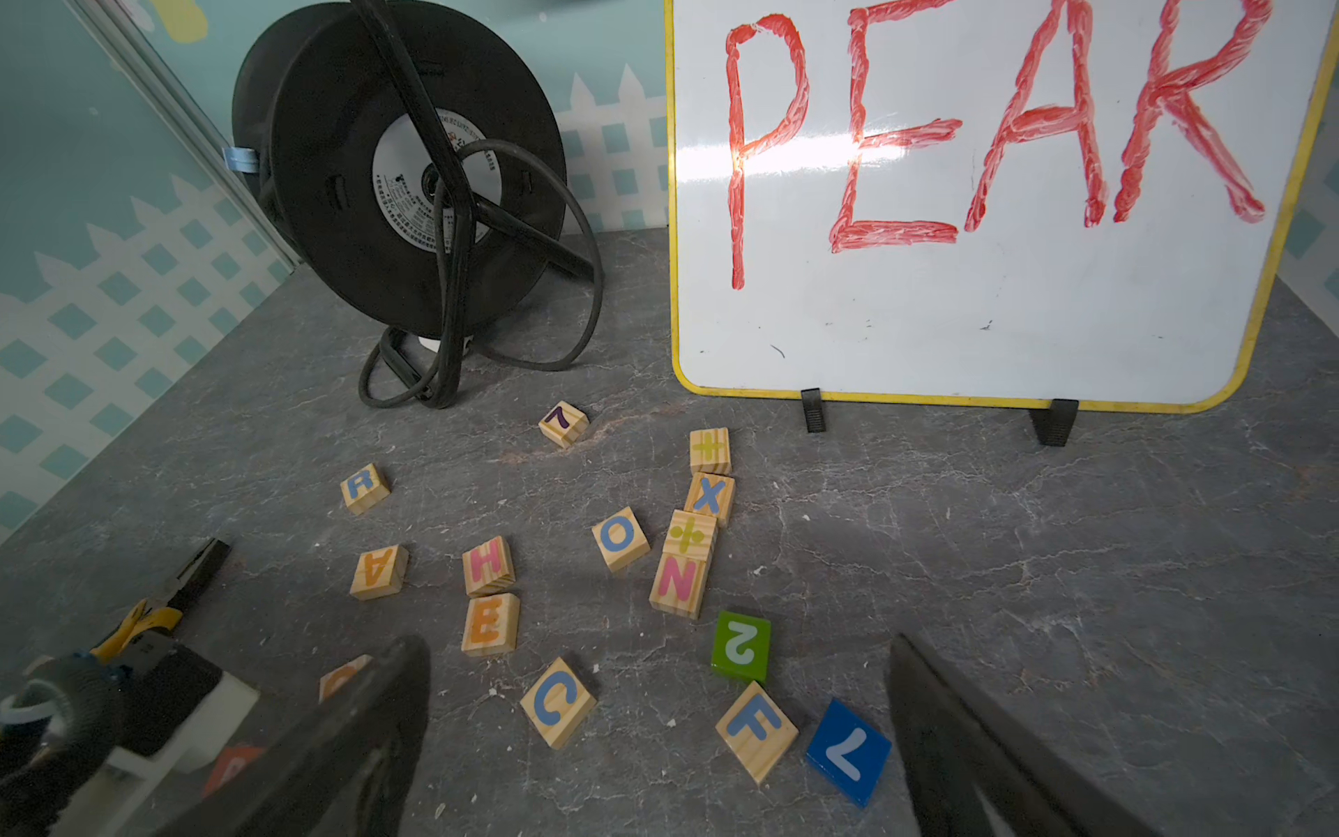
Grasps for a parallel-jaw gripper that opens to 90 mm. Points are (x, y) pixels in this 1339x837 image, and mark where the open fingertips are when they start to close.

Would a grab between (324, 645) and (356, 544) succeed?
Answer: No

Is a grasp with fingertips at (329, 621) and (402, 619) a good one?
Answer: No

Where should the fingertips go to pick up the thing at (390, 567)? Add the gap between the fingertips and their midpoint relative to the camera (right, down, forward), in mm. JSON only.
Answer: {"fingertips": [[342, 598], [423, 559]], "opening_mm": 62, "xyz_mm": [-204, 119, 347]}

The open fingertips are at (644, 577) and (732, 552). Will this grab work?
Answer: Yes

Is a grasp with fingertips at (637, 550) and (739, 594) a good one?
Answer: No

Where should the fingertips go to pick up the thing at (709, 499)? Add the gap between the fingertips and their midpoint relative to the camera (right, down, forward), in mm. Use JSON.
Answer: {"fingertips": [[661, 530], [729, 553]], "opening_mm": 50, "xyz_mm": [24, 86, 318]}

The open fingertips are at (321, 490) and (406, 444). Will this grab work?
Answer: No

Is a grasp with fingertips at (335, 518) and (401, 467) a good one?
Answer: Yes

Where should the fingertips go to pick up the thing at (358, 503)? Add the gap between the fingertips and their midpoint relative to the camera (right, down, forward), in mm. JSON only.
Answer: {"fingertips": [[340, 511], [398, 473]], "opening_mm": 51, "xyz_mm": [-249, 69, 405]}

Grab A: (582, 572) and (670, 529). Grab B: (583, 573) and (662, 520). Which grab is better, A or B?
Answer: B

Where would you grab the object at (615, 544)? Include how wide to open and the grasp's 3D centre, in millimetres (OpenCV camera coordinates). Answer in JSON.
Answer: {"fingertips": [[590, 563], [654, 525]], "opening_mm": 51, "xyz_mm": [-25, 90, 328]}

